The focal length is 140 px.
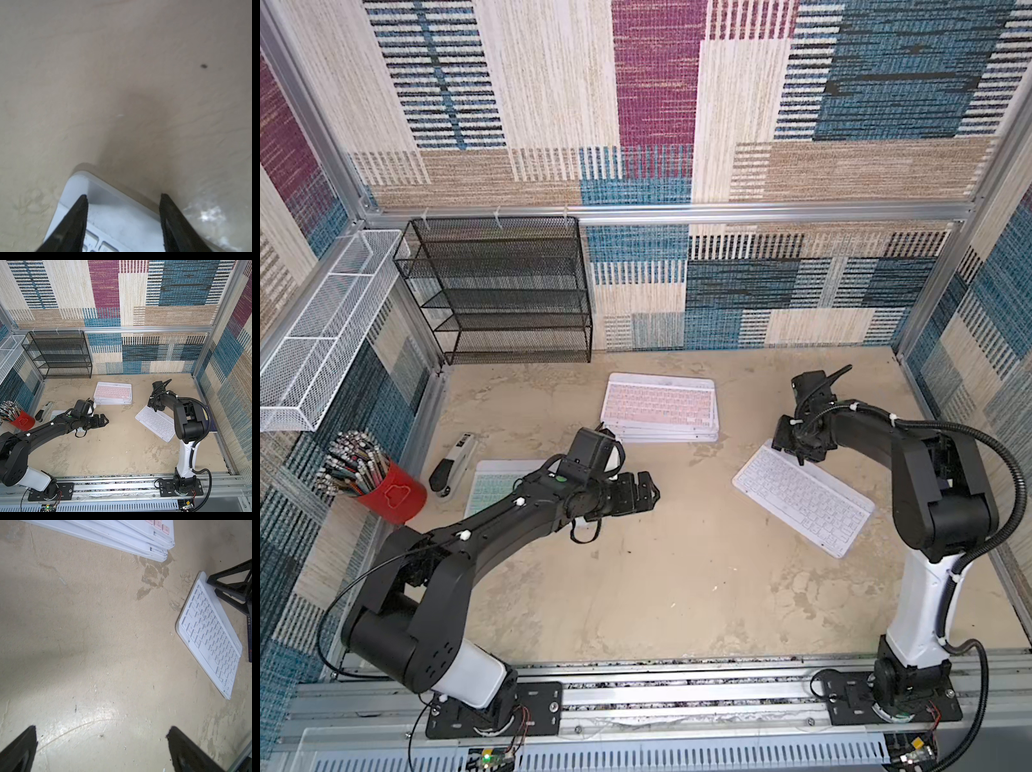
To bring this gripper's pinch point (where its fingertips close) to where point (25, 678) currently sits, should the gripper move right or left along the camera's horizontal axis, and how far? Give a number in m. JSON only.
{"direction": "left", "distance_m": 0.078}

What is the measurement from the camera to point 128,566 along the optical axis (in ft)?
0.601

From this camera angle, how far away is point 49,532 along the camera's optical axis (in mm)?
124

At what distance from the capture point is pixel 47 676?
12.9cm

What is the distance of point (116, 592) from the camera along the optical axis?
174 mm

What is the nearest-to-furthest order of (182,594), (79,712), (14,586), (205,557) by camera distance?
(14,586), (79,712), (182,594), (205,557)

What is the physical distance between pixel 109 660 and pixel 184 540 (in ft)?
0.784

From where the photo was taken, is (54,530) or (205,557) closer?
(54,530)

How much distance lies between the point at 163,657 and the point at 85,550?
0.574 ft

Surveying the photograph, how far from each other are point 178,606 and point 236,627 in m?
0.240

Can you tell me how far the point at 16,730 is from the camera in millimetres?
115

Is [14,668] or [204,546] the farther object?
[204,546]

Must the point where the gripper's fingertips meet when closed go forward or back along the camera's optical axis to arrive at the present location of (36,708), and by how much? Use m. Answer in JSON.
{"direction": "forward", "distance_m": 0.029}

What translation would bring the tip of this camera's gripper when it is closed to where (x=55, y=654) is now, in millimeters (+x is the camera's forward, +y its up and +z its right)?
(37, 40, -57)

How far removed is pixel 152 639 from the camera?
0.215 meters

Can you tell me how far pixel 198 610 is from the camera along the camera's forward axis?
28.4 cm

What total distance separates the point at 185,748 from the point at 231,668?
1.202ft

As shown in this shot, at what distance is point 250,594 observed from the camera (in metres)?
0.277

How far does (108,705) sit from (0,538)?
0.187 metres

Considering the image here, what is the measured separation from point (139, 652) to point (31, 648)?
0.132 m

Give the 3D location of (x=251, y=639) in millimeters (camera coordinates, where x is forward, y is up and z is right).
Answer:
(452, 19, 346)

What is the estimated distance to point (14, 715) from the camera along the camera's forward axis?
11.3 centimetres

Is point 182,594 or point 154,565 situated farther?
point 182,594

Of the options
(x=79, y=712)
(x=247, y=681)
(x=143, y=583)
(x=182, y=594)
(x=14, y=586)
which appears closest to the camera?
(x=14, y=586)

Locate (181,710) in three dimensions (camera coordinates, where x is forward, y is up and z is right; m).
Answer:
(0.268, -0.106, 0.095)

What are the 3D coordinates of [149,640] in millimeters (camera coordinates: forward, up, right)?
(211, 7, 32)

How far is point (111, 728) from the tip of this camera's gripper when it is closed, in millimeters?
96
